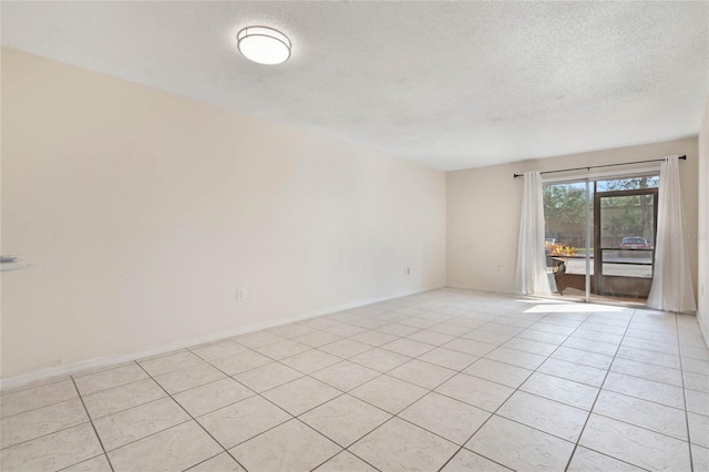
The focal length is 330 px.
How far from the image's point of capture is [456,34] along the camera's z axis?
2125 millimetres

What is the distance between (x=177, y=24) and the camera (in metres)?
2.06

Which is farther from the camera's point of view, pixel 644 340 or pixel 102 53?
pixel 644 340

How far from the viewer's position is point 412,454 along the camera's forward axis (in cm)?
161

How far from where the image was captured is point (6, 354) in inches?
90.0

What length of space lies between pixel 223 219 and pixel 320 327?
1597mm

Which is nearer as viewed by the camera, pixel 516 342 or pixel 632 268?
pixel 516 342

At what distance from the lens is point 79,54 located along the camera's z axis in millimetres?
2393

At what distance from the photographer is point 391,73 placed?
2646mm

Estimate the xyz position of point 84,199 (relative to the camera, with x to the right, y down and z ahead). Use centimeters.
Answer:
(-212, -28, 260)

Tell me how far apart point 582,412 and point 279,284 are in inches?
117

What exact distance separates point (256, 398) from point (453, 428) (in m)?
1.24

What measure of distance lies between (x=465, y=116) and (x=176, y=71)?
2.80m

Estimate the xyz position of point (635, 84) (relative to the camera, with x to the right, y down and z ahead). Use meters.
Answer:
(2.40, -1.29, 2.82)

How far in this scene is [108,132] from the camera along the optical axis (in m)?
2.71

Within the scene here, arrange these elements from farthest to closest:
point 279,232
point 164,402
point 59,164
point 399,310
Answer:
point 399,310 → point 279,232 → point 59,164 → point 164,402

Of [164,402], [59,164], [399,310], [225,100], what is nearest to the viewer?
[164,402]

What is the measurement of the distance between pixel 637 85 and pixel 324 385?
358cm

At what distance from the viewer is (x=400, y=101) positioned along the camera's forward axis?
10.5 feet

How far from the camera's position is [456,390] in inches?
89.0

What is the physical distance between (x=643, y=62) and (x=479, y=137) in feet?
6.49

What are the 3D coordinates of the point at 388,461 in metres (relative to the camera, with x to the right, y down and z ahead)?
(0.16, 1.07, 1.57)

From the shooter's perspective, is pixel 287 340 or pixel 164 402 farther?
pixel 287 340
